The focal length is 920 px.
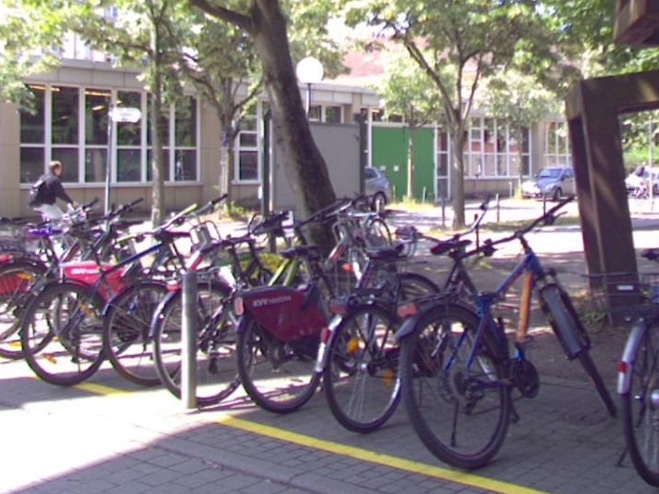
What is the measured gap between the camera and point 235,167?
33.7m

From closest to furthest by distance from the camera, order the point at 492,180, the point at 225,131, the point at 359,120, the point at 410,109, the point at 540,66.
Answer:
the point at 359,120 → the point at 540,66 → the point at 225,131 → the point at 410,109 → the point at 492,180

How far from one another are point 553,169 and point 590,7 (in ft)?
125

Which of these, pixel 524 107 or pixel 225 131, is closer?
pixel 225 131

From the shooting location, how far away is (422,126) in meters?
35.6

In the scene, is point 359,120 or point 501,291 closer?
point 501,291

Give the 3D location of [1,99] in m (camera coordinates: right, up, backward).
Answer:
(-7.88, 3.45, -22.14)

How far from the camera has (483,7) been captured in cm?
2103

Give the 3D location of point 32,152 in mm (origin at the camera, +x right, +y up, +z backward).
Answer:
(-8873, 2788, -27769)

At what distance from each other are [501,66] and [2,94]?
42.1 ft

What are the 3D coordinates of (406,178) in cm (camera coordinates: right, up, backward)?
(300, 261, -3581)

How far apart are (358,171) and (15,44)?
5899mm

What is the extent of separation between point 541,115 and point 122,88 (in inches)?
785

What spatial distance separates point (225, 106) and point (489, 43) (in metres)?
8.54

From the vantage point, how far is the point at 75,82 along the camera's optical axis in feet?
92.2

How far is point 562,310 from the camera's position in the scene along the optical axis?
932 cm

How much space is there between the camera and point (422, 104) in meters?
35.1

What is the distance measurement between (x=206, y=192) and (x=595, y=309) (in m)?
24.3

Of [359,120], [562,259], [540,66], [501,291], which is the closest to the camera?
[501,291]

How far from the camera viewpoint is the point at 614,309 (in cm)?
859

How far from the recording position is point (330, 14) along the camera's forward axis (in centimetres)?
2337

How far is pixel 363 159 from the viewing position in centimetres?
1410
